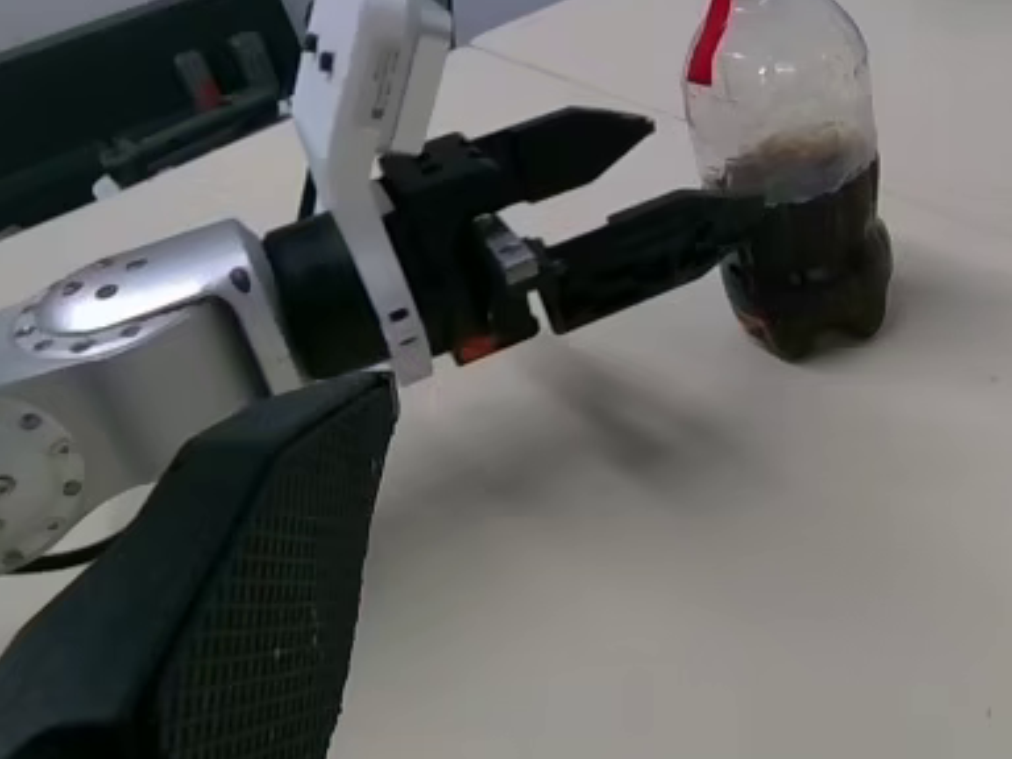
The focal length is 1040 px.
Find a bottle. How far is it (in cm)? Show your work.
Position in the image: (778, 125)
Endpoints: (689, 126), (870, 103)
Span in the image = √((870 - 689)² + (126 - 103)²) = 182 px
Physical span ≈ 5.7 cm
Depth = focal length × physical span / span in the image = 1040 × 5.7 / 182 = 32.6 cm
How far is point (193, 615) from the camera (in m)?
0.06
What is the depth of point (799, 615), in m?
0.28
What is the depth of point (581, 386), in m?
0.38
